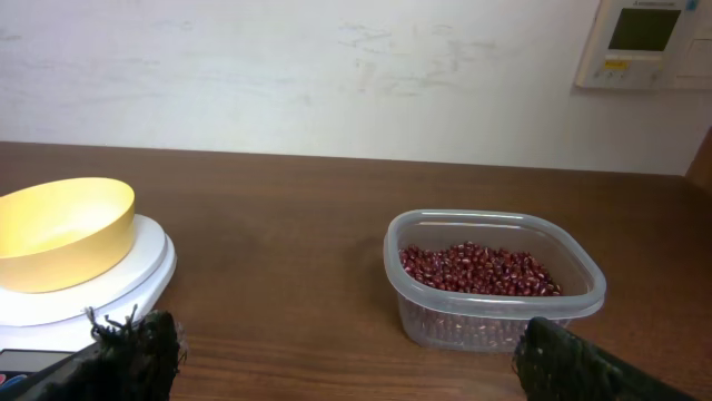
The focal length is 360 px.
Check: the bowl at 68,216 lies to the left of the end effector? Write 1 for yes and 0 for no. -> 1
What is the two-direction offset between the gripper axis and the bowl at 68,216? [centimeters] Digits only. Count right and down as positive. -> (-27.2, 8.5)
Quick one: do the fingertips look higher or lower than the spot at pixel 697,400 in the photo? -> higher
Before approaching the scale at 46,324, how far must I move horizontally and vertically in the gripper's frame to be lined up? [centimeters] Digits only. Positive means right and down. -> (-23.0, 12.4)
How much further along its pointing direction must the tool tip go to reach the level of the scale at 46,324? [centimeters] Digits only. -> 13.1
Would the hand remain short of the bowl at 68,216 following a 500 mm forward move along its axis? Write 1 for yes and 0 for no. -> 0
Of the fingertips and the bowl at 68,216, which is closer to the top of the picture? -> the bowl at 68,216
